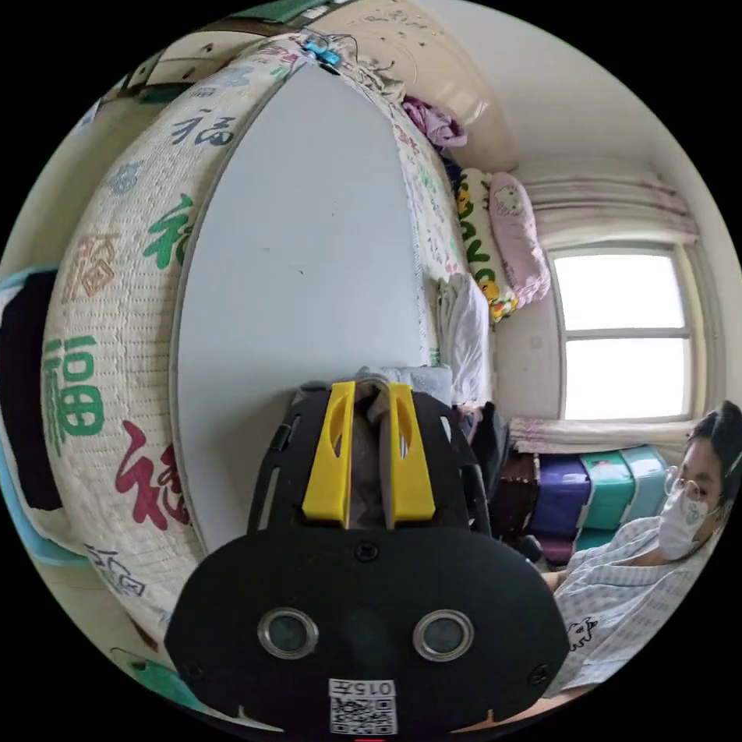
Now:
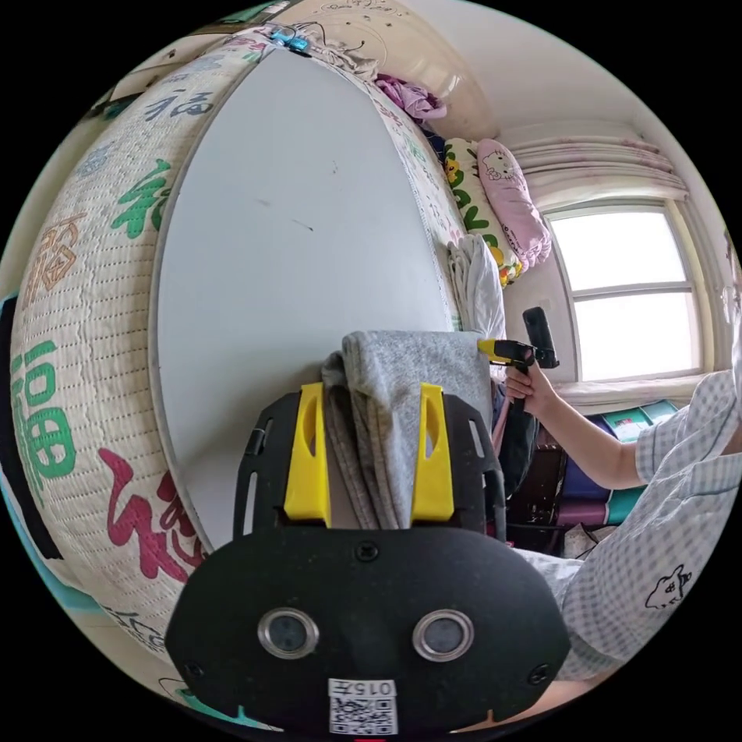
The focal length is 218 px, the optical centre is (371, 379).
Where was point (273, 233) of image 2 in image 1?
[269, 277]
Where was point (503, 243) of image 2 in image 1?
[501, 279]
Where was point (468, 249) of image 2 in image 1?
[456, 285]
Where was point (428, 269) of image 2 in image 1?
[410, 304]
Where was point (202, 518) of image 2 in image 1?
[189, 483]
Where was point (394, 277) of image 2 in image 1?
[372, 314]
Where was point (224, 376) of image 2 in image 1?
[220, 387]
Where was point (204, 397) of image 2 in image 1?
[205, 399]
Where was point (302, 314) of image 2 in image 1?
[283, 345]
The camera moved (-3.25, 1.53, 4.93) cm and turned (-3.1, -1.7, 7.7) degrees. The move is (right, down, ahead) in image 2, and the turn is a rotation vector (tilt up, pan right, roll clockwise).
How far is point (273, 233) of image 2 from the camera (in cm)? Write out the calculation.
In image 1: (269, 277)
Lens distortion: too large to triangulate
Depth ~ 13.5 cm
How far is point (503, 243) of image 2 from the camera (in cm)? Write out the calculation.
In image 1: (501, 279)
Lens distortion: too large to triangulate
Depth ~ 76.5 cm
